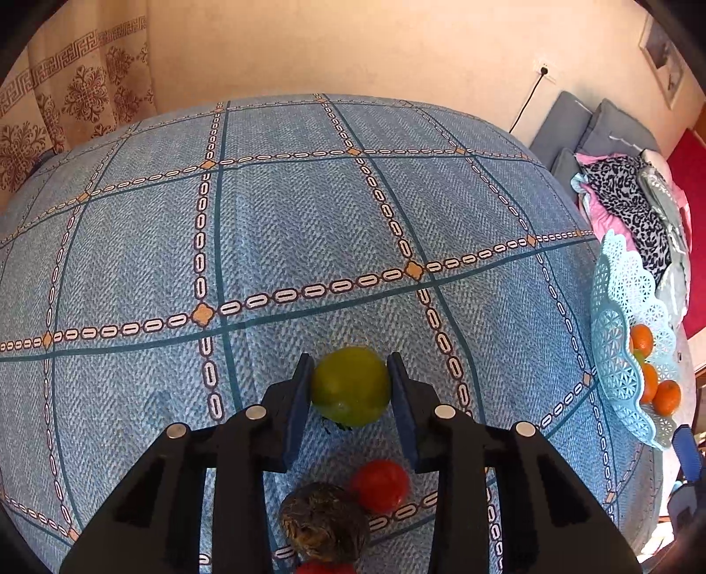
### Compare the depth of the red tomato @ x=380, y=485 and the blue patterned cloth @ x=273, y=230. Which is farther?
the blue patterned cloth

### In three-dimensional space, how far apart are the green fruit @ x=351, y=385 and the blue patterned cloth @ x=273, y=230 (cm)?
10.4 centimeters

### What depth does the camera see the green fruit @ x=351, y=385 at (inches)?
4.0 inches

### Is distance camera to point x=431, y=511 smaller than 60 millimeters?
nope

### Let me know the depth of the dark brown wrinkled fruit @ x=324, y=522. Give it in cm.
7.4 centimeters

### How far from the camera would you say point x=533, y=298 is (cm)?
17.4 centimeters

